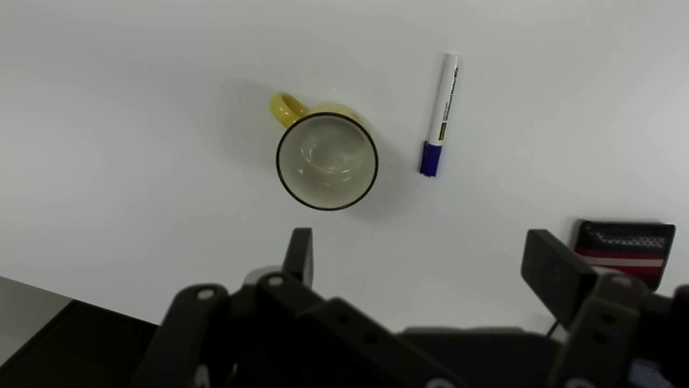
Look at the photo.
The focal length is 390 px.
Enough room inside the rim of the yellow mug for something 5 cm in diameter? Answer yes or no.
yes
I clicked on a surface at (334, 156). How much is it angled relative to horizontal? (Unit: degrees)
2°
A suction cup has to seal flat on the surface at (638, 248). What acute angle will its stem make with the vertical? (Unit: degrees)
15°
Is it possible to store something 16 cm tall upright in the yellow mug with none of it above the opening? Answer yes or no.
no
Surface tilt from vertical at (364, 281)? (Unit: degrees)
90°
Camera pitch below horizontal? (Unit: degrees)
67°
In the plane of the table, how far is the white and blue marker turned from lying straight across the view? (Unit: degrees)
83°
